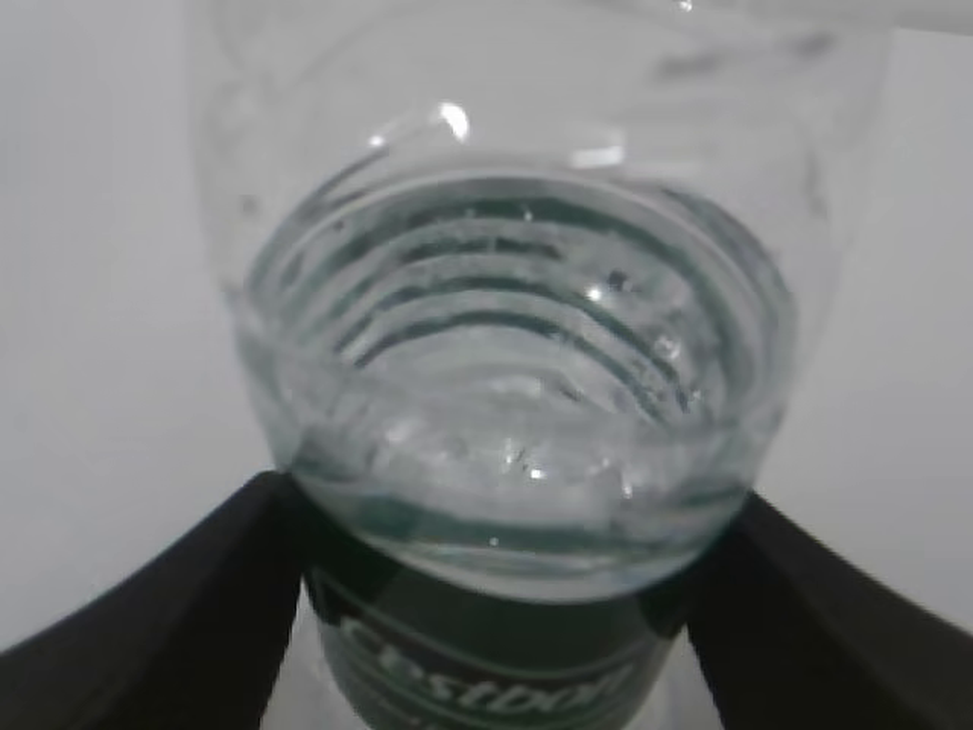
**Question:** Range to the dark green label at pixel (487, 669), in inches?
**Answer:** Around 3.1 inches.

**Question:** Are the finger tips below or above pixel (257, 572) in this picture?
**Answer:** Above.

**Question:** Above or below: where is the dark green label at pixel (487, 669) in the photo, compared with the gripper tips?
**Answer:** Below.

